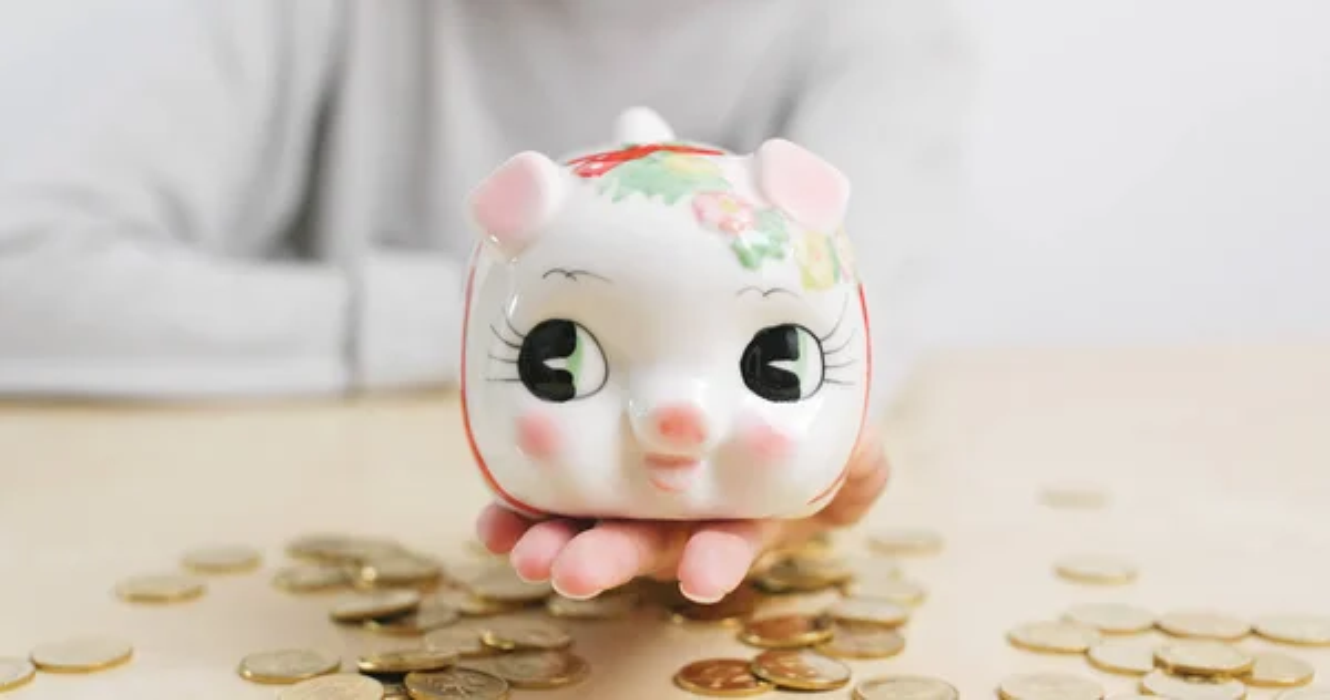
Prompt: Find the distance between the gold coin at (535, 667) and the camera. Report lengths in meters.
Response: Estimated at 0.447 meters.

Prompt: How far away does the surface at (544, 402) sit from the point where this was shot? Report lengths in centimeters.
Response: Maybe 41.8 centimeters.

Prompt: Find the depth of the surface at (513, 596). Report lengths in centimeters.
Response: Maybe 49.0 centimeters.

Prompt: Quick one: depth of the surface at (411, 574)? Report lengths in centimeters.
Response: About 51.1 centimeters from the camera.

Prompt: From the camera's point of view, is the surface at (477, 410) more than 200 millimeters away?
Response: yes

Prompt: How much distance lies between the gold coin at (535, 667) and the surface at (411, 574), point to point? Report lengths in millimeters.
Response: Close to 71 millimeters.

